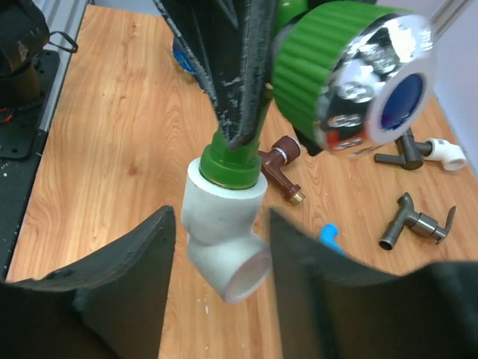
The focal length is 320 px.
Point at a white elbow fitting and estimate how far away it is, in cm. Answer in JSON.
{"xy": [447, 153], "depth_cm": 53.2}
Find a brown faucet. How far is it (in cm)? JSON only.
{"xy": [284, 151], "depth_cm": 46.1}
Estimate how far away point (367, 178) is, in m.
0.511
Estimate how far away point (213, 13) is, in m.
0.108
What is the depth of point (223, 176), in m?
0.132
